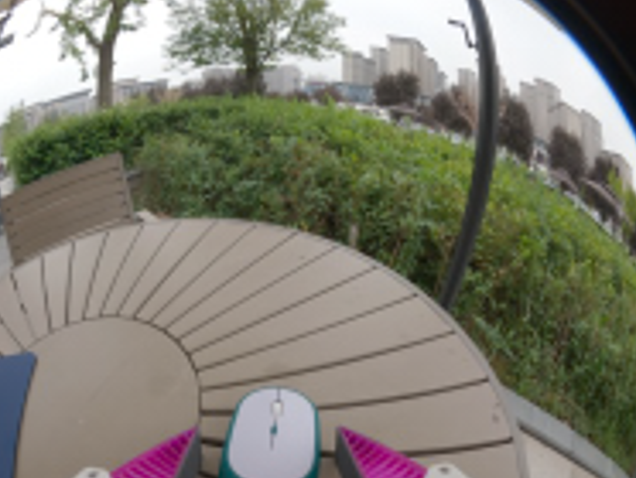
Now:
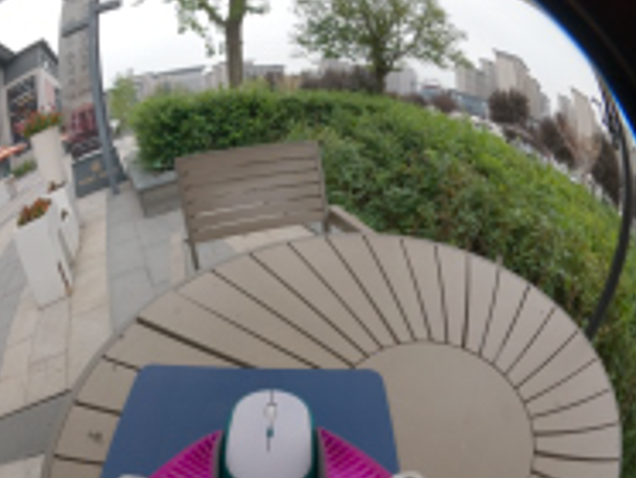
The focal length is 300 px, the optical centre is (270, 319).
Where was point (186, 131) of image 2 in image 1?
[51, 162]
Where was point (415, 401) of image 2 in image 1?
[58, 375]
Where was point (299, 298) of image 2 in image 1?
[21, 301]
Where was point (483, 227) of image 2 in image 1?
[335, 200]
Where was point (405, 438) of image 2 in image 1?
[36, 411]
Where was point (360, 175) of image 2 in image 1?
[209, 176]
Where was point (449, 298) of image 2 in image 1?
[156, 267]
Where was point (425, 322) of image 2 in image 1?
[110, 297]
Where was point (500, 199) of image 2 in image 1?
[353, 169]
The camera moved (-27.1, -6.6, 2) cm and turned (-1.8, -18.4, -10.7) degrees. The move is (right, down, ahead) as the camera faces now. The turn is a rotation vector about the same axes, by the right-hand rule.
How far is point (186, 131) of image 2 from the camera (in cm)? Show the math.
Same point in image 1: (51, 162)
Lens distortion: too large to triangulate
Depth ≈ 251.2 cm
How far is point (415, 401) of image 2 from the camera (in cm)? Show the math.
Same point in image 1: (58, 375)
Lens distortion: too large to triangulate
Depth ≈ 26.5 cm
